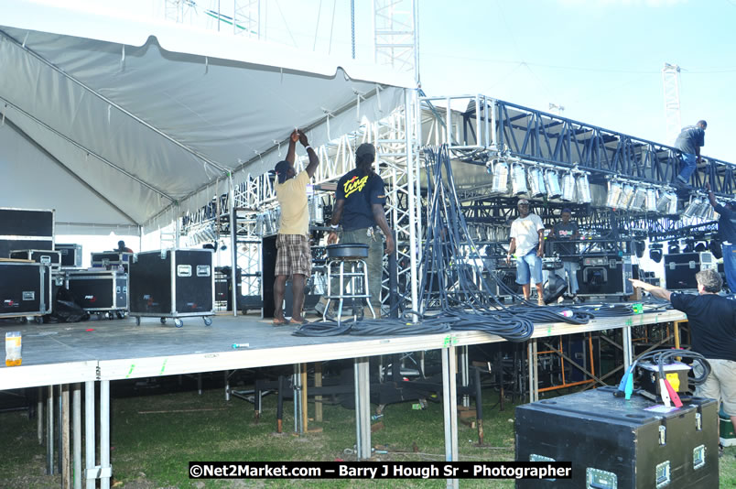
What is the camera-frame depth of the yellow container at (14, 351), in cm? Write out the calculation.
Edges: (13, 331), (13, 366)
True size across the view: about 14.8 cm
Size in the image = 366 - 331 = 35 px
Focal length: about 560 px
Depth = focal length * true size / size in the image = 560 * 14.8 / 35 = 236.8 cm
